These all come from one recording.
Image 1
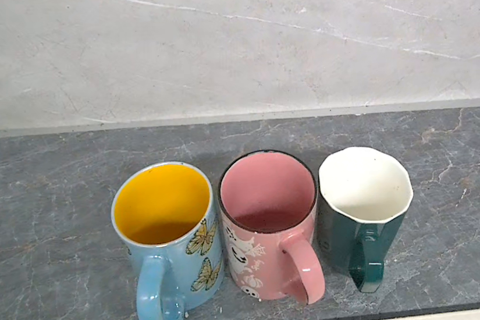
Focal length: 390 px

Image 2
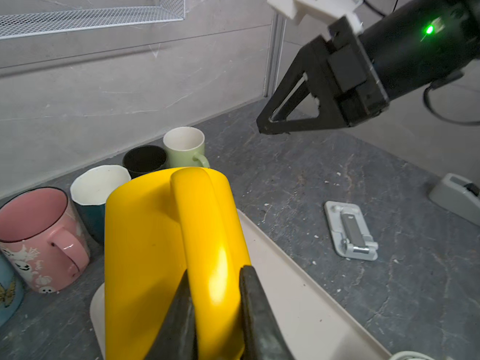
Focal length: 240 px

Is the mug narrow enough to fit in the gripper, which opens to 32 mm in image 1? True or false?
false
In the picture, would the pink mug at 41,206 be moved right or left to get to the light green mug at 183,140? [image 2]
right
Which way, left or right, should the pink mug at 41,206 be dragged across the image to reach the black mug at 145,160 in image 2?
right
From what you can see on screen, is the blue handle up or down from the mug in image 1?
down
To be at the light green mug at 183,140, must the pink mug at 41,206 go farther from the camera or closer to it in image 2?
farther
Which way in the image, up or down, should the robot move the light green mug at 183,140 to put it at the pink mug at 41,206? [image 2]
down
